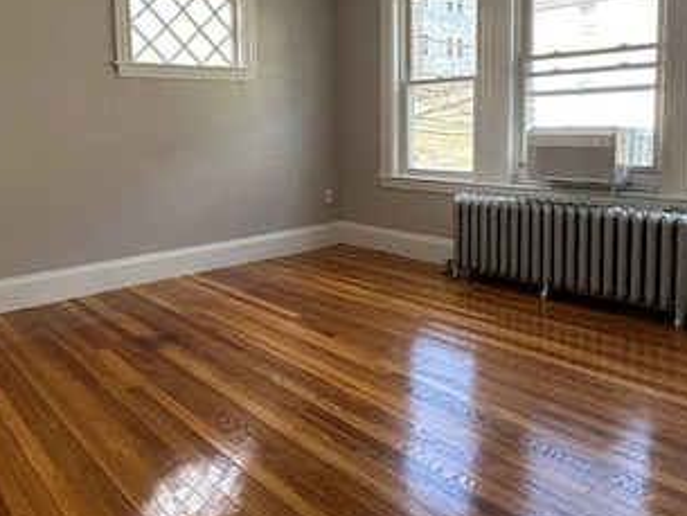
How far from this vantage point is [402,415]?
99.6 inches

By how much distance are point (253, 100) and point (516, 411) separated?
309 centimetres

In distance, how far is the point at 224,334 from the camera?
3.29 meters

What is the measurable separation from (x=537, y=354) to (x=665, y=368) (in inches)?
20.9

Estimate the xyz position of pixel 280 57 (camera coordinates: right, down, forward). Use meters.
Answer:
(-0.56, -1.73, 4.79)

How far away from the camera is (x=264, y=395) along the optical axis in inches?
103

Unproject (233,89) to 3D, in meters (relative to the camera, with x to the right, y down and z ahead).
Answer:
(-0.90, -1.36, 4.46)

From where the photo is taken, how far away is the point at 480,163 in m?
4.54

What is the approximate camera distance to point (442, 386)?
111 inches

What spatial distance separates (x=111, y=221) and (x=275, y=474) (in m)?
2.48

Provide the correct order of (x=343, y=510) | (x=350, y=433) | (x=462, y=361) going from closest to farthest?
(x=343, y=510) → (x=350, y=433) → (x=462, y=361)

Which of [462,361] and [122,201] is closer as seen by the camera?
[462,361]

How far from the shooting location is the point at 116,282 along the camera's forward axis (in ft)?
13.1

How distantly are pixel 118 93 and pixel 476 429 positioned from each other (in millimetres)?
2968

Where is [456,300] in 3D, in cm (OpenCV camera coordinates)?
(66, 23, 405)

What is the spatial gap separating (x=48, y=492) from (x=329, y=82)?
166 inches

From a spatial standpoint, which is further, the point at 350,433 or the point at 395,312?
the point at 395,312

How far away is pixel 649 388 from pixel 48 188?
3382 millimetres

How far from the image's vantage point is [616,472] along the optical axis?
2269 mm

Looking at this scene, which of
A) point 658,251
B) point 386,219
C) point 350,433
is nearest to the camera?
point 350,433

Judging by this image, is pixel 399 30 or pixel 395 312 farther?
pixel 399 30

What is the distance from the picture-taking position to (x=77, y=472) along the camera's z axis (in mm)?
1987

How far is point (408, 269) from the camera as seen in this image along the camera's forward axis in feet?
15.7
